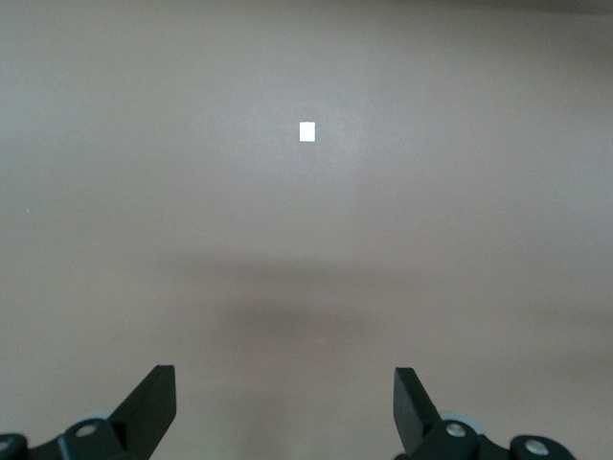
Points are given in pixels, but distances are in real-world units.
range the point at 532,204 to the point at 301,296 = 410 mm
the point at 208,97 → the point at 556,139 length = 561 mm
the point at 556,139 distance from lens = 592 mm
the point at 305,402 camera distance = 651 mm
the point at 280,269 distance from the point at 305,402 = 241 mm
sensor-to-point at 301,296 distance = 627 mm
sensor-to-point at 280,269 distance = 621 mm
